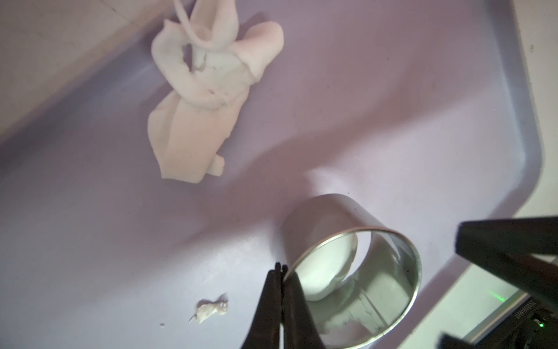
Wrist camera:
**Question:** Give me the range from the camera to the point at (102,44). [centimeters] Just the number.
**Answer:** 9

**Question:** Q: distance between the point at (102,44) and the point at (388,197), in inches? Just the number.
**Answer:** 7

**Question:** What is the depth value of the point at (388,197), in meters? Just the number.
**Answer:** 0.15

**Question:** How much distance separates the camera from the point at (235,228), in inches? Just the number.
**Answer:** 5

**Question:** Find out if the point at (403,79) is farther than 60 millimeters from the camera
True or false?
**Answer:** True.

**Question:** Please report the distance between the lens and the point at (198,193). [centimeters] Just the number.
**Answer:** 11

